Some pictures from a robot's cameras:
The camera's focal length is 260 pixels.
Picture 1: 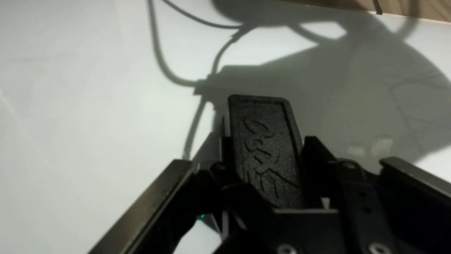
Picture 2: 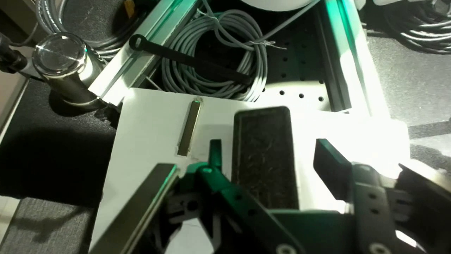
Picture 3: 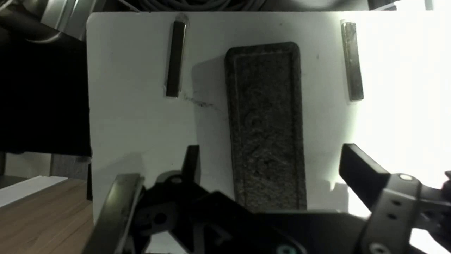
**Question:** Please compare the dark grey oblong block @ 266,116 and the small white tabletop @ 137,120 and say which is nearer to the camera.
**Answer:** the dark grey oblong block

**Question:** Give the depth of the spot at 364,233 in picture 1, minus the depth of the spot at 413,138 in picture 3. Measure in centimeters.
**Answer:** -12.2 centimetres

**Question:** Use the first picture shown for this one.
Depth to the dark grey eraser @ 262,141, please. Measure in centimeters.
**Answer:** 16.7 centimetres

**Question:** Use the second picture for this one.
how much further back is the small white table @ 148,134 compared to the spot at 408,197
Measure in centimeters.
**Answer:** 15.4 centimetres

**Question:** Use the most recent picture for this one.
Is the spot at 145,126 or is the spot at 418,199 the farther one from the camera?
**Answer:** the spot at 145,126

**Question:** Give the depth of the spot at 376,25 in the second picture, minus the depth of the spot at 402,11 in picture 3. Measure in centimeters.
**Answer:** 19.1 centimetres

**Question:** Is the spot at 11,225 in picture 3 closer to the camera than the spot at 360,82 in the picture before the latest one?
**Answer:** nope

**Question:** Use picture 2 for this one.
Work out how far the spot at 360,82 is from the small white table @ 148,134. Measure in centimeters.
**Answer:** 24.6 centimetres

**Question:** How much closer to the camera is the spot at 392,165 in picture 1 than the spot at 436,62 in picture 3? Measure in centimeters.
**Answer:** 7.2 centimetres

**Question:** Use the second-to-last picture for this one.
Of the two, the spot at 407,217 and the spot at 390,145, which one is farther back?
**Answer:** the spot at 390,145

